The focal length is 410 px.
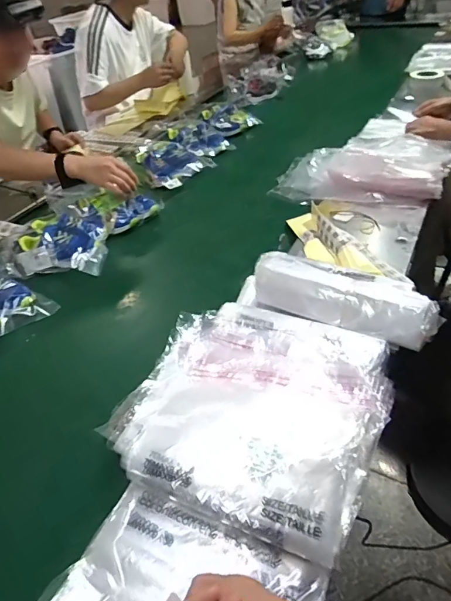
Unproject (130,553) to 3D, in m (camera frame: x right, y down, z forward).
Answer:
(-0.108, 0.290, 0.473)

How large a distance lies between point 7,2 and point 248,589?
135.9 cm

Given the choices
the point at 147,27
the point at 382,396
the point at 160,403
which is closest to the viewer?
the point at 382,396

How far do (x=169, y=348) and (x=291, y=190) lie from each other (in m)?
0.645

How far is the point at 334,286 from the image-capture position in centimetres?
65.5

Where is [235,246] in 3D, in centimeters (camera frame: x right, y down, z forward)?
(2.5, -13.4, 101.8)

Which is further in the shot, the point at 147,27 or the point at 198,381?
the point at 147,27

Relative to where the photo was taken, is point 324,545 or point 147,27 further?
point 147,27

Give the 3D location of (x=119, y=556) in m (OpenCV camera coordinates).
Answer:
(-0.121, 0.292, 0.470)

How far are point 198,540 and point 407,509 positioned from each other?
928 mm

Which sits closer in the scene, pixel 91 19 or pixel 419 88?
pixel 91 19

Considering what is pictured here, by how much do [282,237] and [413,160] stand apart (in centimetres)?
43.4

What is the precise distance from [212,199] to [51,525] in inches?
37.08

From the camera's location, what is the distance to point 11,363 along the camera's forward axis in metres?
0.928

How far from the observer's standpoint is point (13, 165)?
43.29 inches

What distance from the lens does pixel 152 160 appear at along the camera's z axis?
123.8 cm

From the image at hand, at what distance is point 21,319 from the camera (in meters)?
0.829

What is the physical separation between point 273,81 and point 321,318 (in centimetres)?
143.3

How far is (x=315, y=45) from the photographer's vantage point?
7.099ft

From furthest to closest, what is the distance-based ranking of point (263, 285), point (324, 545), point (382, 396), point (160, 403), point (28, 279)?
point (28, 279)
point (263, 285)
point (160, 403)
point (382, 396)
point (324, 545)

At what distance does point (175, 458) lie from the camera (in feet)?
1.685

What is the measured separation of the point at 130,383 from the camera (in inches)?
39.62

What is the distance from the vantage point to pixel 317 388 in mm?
560
